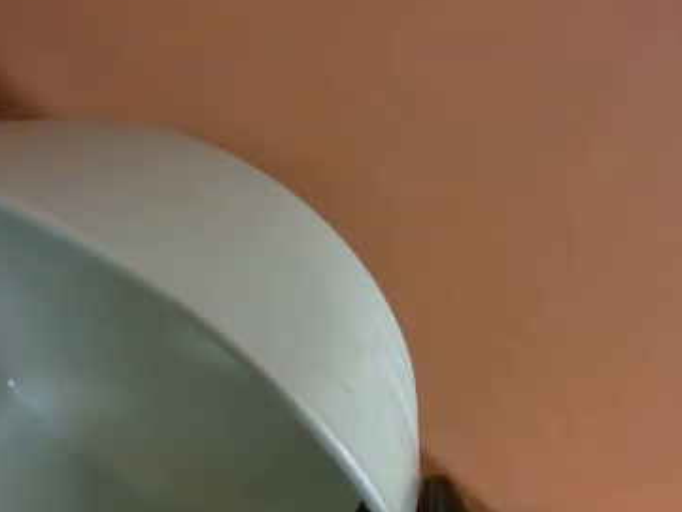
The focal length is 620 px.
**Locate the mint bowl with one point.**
(x=95, y=375)

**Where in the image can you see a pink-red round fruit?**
Not found

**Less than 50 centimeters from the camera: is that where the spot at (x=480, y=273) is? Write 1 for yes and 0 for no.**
1

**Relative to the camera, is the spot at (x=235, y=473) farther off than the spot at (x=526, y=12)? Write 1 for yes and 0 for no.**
0

